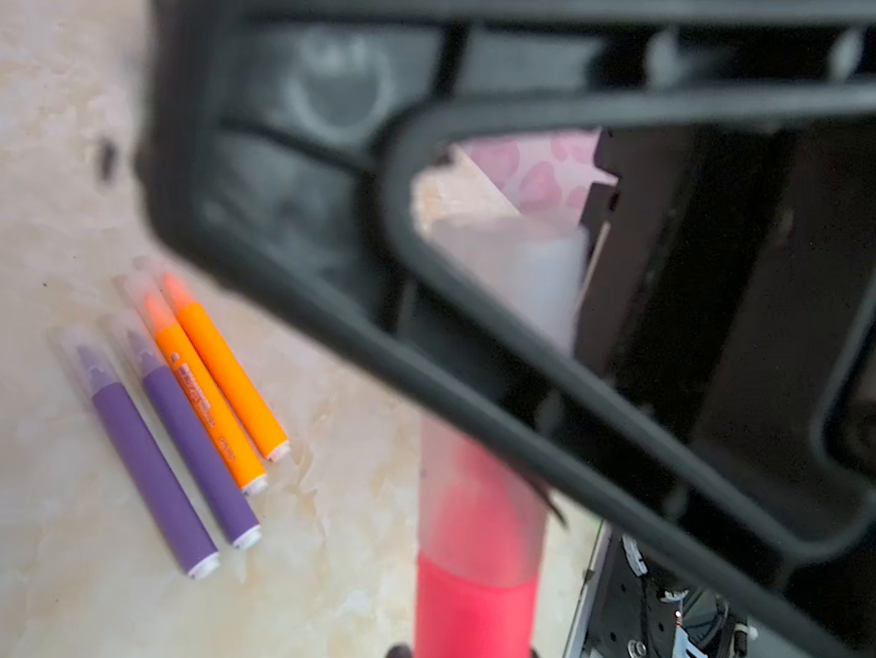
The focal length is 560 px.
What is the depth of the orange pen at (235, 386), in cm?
32.8
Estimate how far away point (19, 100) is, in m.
0.339
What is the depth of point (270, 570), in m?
0.287
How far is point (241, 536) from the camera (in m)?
0.277
